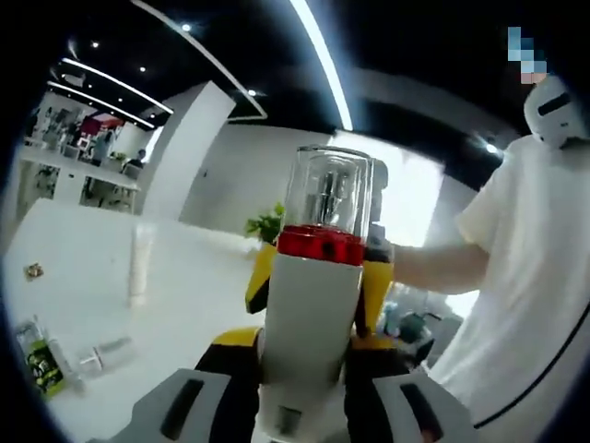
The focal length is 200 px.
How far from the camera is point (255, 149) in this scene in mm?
2940

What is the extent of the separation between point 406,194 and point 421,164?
534 mm

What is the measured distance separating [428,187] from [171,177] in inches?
136.23

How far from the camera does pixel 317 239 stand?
7.3 centimetres

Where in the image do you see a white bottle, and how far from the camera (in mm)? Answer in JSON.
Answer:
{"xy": [313, 305], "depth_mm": 72}

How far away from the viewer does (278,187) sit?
8.999ft

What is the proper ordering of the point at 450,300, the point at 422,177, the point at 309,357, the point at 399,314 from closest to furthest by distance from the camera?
the point at 309,357 → the point at 399,314 → the point at 450,300 → the point at 422,177

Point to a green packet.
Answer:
(36,361)

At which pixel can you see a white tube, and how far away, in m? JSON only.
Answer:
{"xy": [141, 263], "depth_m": 0.289}

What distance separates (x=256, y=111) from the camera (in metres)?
2.78

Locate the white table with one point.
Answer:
(83,277)

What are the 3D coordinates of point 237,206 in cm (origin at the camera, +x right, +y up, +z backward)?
(-103.8, 54.2, -288.7)

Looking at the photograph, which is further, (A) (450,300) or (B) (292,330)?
(A) (450,300)

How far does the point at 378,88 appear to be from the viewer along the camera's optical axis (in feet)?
5.25

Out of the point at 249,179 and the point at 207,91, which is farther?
the point at 249,179

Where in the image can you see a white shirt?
[530,305]

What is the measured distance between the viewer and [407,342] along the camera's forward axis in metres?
1.42

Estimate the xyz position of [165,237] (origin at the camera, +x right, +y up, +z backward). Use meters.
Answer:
(-0.667, 0.017, -0.769)

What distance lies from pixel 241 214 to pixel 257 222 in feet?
6.04

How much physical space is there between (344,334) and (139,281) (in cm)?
42.3

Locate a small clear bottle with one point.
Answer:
(105, 353)

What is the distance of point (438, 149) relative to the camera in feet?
6.90

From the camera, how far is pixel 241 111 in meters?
2.87
